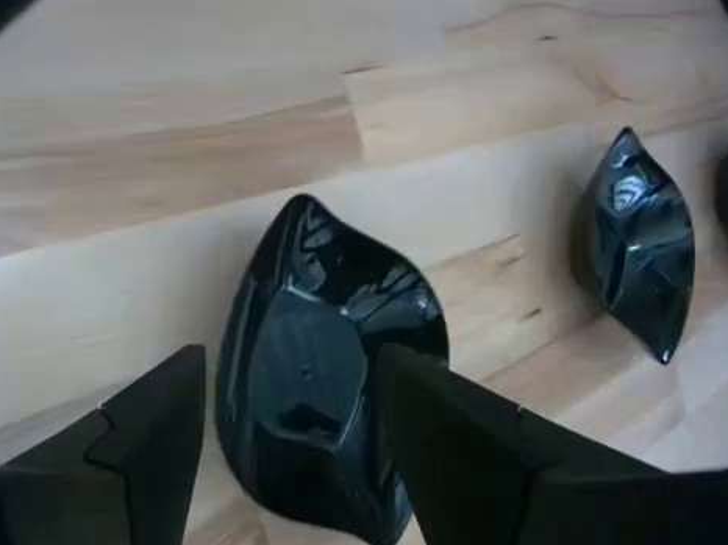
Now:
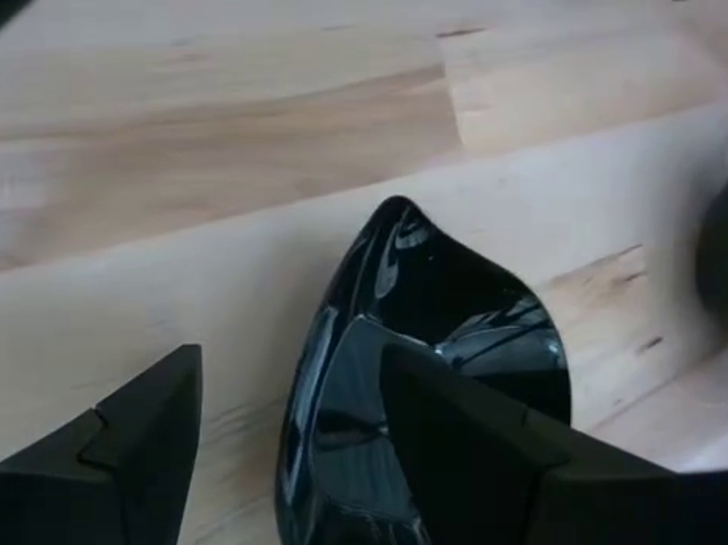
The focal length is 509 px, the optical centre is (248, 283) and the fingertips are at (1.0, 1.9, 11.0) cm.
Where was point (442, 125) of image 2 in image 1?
[348, 141]
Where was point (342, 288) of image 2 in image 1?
[262, 264]
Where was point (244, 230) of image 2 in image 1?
[192, 222]
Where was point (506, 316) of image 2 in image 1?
[385, 283]
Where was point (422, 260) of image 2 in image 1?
[325, 243]
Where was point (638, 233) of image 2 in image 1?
[514, 225]
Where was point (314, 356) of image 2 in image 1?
[239, 311]
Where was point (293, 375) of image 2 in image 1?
[225, 326]
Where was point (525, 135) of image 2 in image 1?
[418, 147]
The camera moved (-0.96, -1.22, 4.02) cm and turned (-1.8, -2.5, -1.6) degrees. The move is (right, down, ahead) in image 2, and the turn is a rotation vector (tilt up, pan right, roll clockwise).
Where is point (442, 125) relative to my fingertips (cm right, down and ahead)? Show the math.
In image 1: (348, 141)
Lens distortion: small
Without the rotation = (348, 141) rotated by (1.8, 2.5, 1.6) degrees = (377, 125)
Disparity in x = 377 - 442 = -65 px
Pixels from centre = 377 - 248 = 129 px
Depth = (focal length × move right - pixels from centre × move ahead) / disparity = (509 × (-0.96) - 129 × 4.02) / (-65) = (-488.64 - 518.58) / (-65) = -1007.22 / (-65) = 15.5 cm
Right of the camera = (x - centre x) × depth / focal length = (442 - 248) × 15.5 / 509 = 5.9 cm
Down from the camera = (y - centre y) × depth / focal length = (125 - 283) × 15.5 / 509 = -4.8 cm
Offset = (right, down, depth) - fingertips = (5.9, -4.8, 15.5) - (1.0, 1.9, 11.0) = (4.9, -6.7, 4.5) cm
Between the fingers? no
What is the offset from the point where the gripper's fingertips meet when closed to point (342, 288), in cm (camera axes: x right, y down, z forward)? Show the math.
In image 1: (262, 264)
Lens distortion: small
Without the rotation = (262, 264) rotated by (1.8, 2.5, 1.6) degrees = (285, 249)
Disparity in x = 285 - 342 = -57 px
Pixels from centre = 285 - 248 = 37 px
Depth = (focal length × move right - pixels from centre × move ahead) / disparity = (509 × (-0.96) - 37 × 4.02) / (-57) = (-488.64 - 148.74) / (-57) = -637.38 / (-57) = 11.2 cm
Right of the camera = (x - centre x) × depth / focal length = (342 - 248) × 11.2 / 509 = 2.1 cm
Down from the camera = (y - centre y) × depth / focal length = (288 - 283) × 11.2 / 509 = 0.1 cm
Offset = (right, down, depth) - fingertips = (2.1, 0.1, 11.2) - (1.0, 1.9, 11.0) = (1.1, -1.8, 0.2) cm
Between the fingers? maybe
